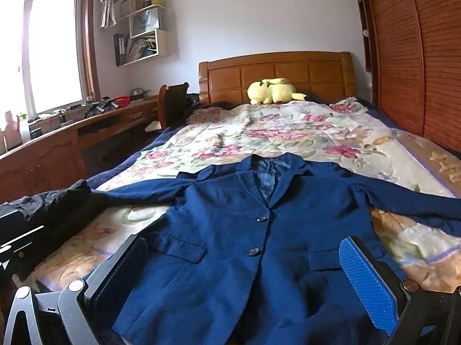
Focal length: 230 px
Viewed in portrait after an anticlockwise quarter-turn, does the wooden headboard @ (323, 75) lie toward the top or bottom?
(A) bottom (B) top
(B)

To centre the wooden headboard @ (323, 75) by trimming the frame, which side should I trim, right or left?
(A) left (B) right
(A)

